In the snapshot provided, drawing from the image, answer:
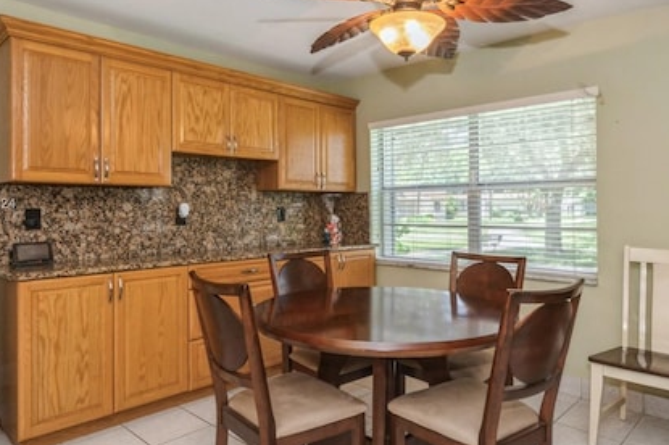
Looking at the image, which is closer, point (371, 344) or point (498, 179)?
point (371, 344)

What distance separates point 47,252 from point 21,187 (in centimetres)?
41

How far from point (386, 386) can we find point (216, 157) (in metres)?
2.35

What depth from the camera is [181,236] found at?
3.70m

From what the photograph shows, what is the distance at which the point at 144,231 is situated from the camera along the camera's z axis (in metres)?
3.50

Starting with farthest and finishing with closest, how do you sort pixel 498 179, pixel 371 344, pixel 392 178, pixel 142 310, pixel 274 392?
1. pixel 392 178
2. pixel 498 179
3. pixel 142 310
4. pixel 274 392
5. pixel 371 344

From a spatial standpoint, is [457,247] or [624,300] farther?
[457,247]

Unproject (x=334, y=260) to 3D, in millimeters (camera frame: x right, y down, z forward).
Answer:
(-3, 305, 4089)

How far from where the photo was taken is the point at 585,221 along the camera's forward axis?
334cm

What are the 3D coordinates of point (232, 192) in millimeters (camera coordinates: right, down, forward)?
(-829, -246, 4038)

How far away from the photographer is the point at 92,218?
128 inches

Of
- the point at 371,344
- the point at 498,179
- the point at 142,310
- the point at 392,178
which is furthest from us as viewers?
the point at 392,178

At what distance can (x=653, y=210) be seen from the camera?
10.1ft

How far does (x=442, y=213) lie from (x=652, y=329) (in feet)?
5.40

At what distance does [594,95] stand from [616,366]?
1.68 metres

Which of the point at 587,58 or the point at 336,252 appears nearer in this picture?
the point at 587,58

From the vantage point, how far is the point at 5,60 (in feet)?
8.87

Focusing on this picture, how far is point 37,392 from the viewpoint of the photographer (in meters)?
2.56

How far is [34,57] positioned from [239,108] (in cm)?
137

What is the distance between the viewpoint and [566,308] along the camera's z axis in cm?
177

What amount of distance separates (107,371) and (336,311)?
146cm

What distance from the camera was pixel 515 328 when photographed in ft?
5.48

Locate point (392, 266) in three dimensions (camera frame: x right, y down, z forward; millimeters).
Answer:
(498, 378, 4343)
